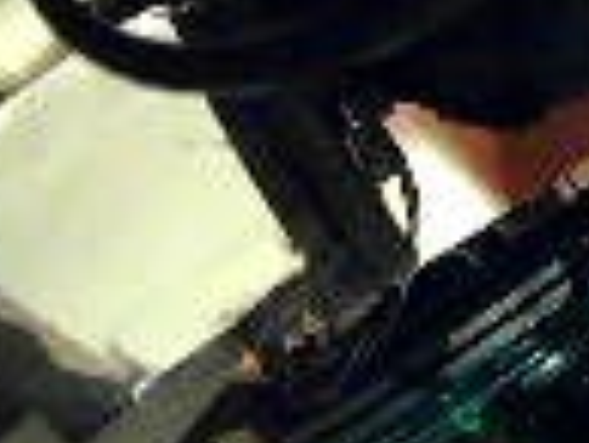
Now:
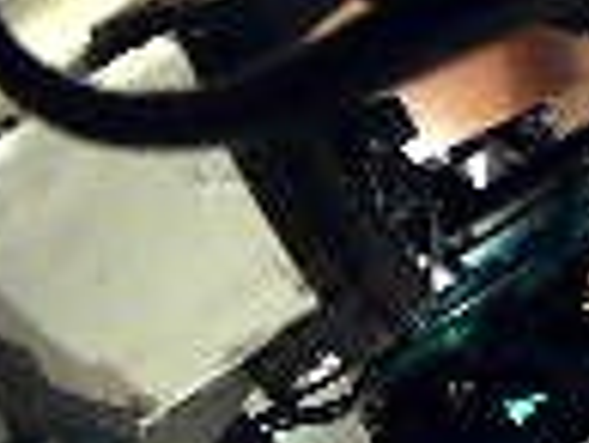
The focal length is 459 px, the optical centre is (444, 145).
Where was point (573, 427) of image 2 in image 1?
out of view
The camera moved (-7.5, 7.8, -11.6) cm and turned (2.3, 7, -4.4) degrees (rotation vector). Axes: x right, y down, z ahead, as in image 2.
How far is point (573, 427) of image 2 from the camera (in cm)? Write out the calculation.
Same point in image 1: out of view, so can't triangulate
Depth by eye ~ 40.1 cm
